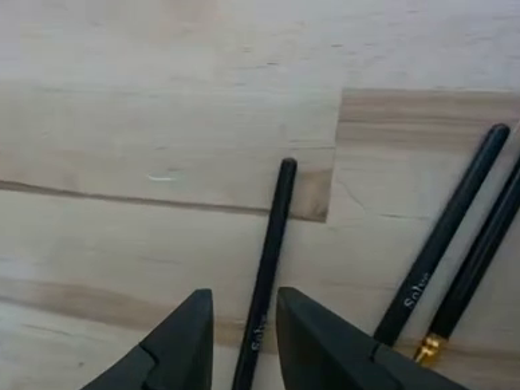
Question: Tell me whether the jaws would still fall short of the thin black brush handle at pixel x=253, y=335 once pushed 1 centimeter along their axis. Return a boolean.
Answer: True

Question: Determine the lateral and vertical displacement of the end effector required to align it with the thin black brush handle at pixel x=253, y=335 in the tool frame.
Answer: Right 0.3 cm, then down 2.2 cm

